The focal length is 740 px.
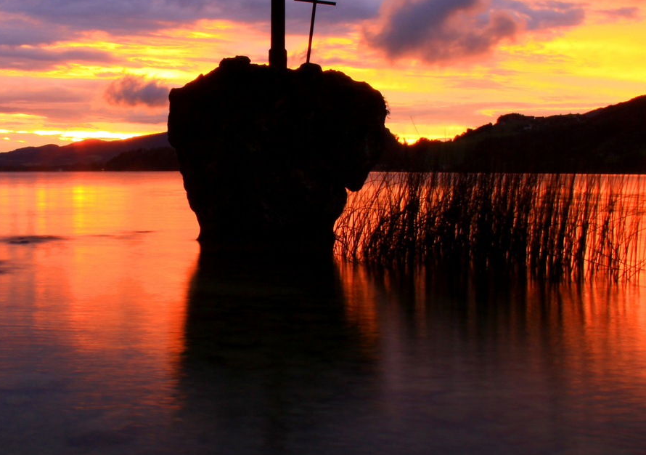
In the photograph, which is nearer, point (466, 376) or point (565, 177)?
point (466, 376)

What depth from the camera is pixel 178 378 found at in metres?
4.44

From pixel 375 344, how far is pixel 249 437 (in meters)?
2.28

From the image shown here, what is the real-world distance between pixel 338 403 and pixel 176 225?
1300cm

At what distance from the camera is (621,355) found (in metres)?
5.44

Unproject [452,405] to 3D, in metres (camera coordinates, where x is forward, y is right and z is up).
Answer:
(4.11, 0.70, -0.97)

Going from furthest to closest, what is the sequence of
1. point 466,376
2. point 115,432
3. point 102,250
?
point 102,250, point 466,376, point 115,432

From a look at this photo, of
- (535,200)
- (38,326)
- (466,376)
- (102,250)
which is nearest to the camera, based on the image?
(466,376)

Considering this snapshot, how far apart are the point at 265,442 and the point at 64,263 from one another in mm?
7336

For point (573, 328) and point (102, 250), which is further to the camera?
point (102, 250)

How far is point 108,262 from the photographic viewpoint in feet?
33.2

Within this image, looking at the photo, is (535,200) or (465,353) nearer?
(465,353)

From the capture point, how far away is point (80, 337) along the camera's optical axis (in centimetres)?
549

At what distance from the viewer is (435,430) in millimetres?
3662

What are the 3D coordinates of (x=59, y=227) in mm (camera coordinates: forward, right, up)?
(16194, -5912, -5)

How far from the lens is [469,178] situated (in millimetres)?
9711

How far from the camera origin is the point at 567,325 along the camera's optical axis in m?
6.53

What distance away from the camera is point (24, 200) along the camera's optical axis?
2838cm

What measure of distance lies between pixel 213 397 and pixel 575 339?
317 cm

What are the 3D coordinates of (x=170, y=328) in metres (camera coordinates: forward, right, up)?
(5.94, -1.25, -0.83)

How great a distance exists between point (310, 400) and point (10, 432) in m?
1.57

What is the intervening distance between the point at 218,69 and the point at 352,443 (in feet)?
26.4

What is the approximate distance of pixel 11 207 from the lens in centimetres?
2365
